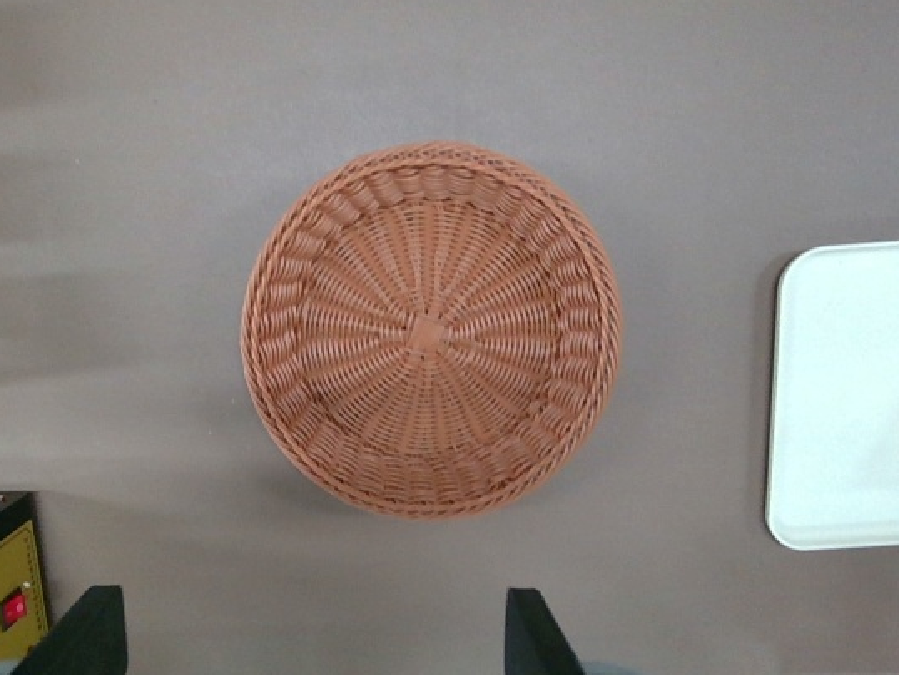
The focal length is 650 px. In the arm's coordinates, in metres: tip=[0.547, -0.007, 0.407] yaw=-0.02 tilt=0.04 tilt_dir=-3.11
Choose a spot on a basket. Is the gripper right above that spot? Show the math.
Basket: at (433, 314)
Going straight down, the gripper lands at: (372, 373)
Error right in the picture ~ 0.051 m
Error up in the picture ~ 0.048 m
Picture right, in the arm's axes = (cos(yaw), sin(yaw)) = (cos(-0.02), sin(-0.02)) = (1.000, -0.020)
Picture up, in the arm's axes = (-sin(yaw), cos(yaw)) = (0.020, 1.000)
Move = error right * picture right + error up * picture up = 0.051 * (1.000, -0.020) + 0.048 * (0.020, 1.000) = (0.052, 0.047) m
Goal = tip + move = (0.547, -0.007) + (0.052, 0.047) = (0.599, 0.040) m
Length of the move = sqrt(0.052**2 + 0.047**2) = 0.070 m
Lined up (within 0.02 m)? 0.070 >= 0.02, so no
